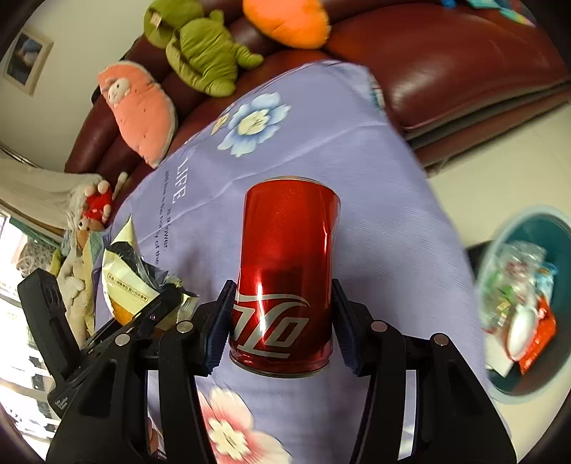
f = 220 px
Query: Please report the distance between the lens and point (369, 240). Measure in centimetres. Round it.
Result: About 17cm from the camera.
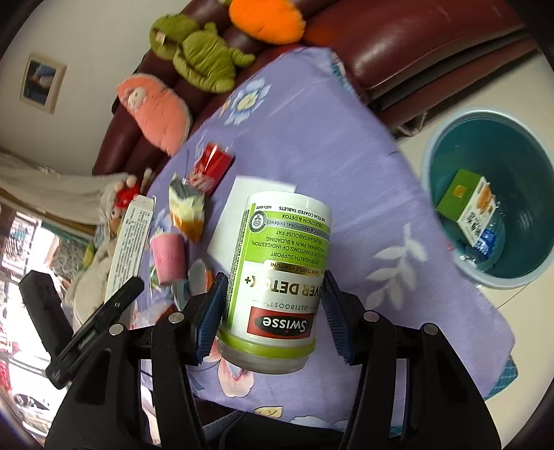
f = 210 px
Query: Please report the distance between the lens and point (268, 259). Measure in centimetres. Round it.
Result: About 9cm from the camera.
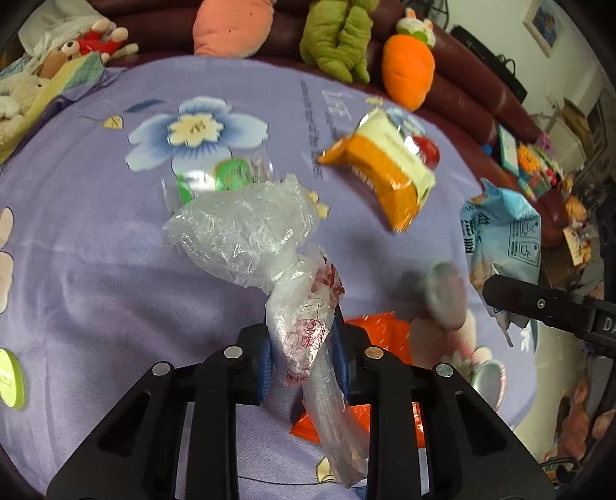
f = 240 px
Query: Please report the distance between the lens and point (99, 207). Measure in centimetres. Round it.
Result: About 16cm from the camera.
